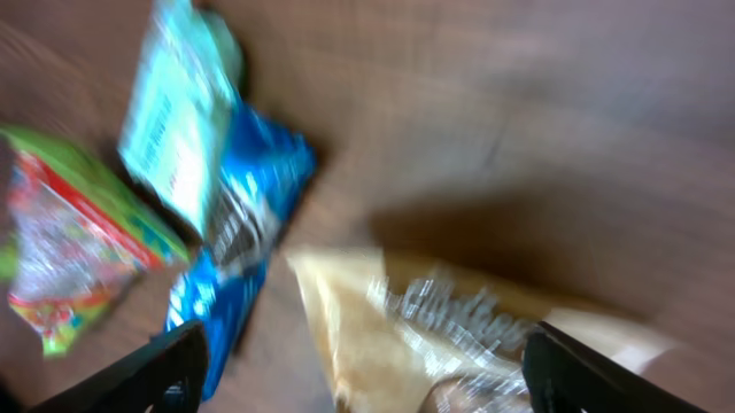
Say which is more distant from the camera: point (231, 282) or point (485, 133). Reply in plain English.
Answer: Looking at point (231, 282) and point (485, 133), the one further back is point (231, 282).
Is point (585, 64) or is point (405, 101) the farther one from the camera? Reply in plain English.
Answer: Of point (585, 64) and point (405, 101), the more remote from the camera is point (405, 101).
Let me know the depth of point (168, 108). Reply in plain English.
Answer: As far as I can tell, point (168, 108) is 20.2 centimetres from the camera.
